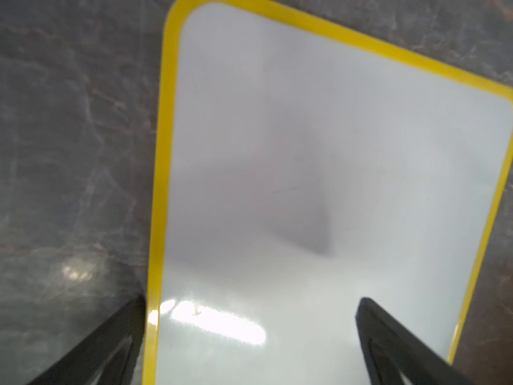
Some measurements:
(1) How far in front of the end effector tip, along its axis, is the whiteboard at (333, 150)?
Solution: approx. 0.039 m
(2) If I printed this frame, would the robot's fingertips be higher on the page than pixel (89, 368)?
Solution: yes
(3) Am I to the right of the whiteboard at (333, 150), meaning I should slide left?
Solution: no
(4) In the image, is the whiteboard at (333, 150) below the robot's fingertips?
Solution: no
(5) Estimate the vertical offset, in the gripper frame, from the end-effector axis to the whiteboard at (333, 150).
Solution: up: 0.057 m
